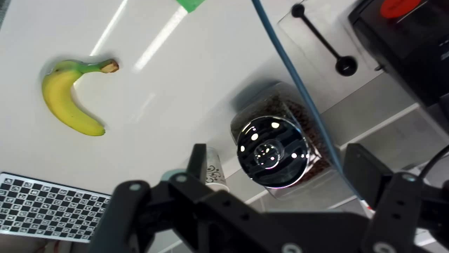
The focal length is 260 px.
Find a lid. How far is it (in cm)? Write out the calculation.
Pixel: (272, 143)
Edge pixels: (237, 152), (308, 152)
Apparent size = 308 − 237 = 71 px
Physical size ≈ 12.3 cm
Distance = focal length × physical size / apparent size = 260 × 12.3 / 71 = 45.0 cm
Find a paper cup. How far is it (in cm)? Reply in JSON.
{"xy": [215, 180], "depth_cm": 57.9}
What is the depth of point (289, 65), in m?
0.311
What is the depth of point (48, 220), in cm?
72.6
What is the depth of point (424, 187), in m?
0.111
